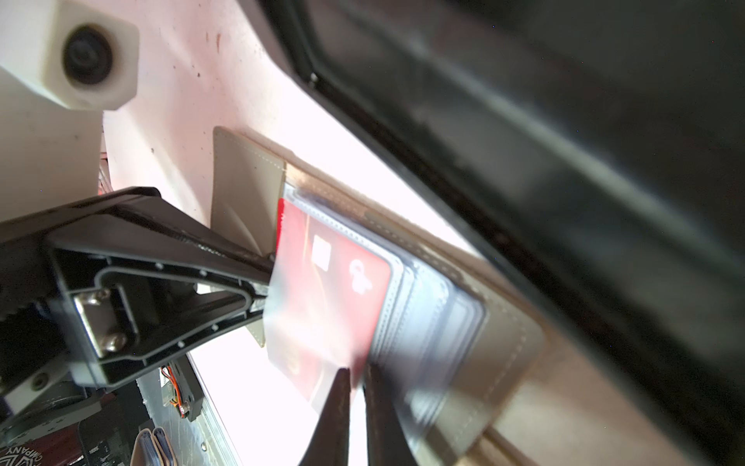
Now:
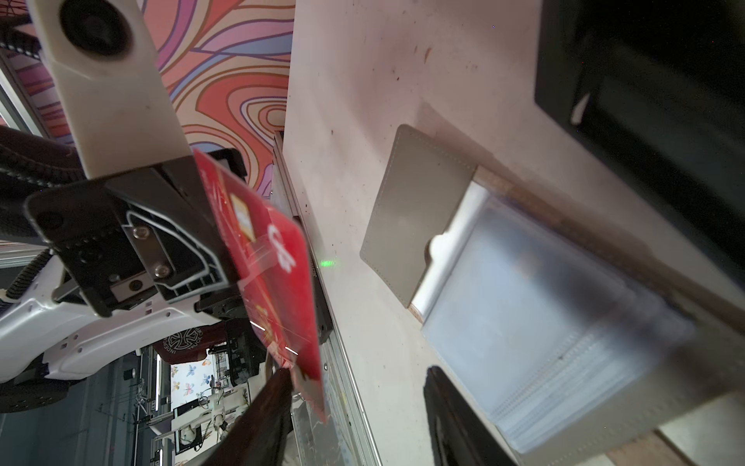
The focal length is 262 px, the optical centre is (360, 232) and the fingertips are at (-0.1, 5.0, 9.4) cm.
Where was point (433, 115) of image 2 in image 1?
[238, 114]
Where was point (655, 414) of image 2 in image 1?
[475, 417]
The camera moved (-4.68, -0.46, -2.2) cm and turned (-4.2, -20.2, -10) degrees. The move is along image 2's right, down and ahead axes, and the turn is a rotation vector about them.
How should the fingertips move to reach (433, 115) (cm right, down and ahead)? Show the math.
In image 1: (238, 114)
Lens distortion: small
Corrected for the turn = (238, 114) rotated by (4.2, 20.2, 10) degrees = (358, 90)
Disparity in x = 358 - 433 = -75 px
Pixels from centre = 358 - 360 = -2 px
Depth = (focal length * move right - pixels from centre * move ahead) / disparity = (262 * (-4.68) - (-2) * (-2.2)) / (-75) = (-1226.16 - 4.4) / (-75) = -1230.56 / (-75) = 16.4 cm
Right of the camera: about 4.6 cm
Down from the camera: about -6.9 cm
From the fingertips = (right, down, depth) - fingertips = (4.6, -6.9, 16.4) - (-0.1, 5.0, 9.4) = (4.7, -11.9, 7.0) cm
Between the fingers? no
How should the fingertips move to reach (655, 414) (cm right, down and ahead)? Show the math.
In image 1: (475, 417)
Lens distortion: small
Corrected for the turn = (475, 417) rotated by (4.2, 20.2, 10) degrees = (556, 455)
Disparity in x = 556 - 655 = -99 px
Pixels from centre = 556 - 360 = 196 px
Depth = (focal length * move right - pixels from centre * move ahead) / disparity = (262 * (-4.68) - 196 * (-2.2)) / (-99) = (-1226.16 - (-431.2)) / (-99) = -794.96 / (-99) = 8.0 cm
Right of the camera: about 9.1 cm
Down from the camera: about 5.3 cm
From the fingertips = (right, down, depth) - fingertips = (9.1, 5.3, 8.0) - (-0.1, 5.0, 9.4) = (9.2, 0.3, -1.4) cm
Between the fingers? no
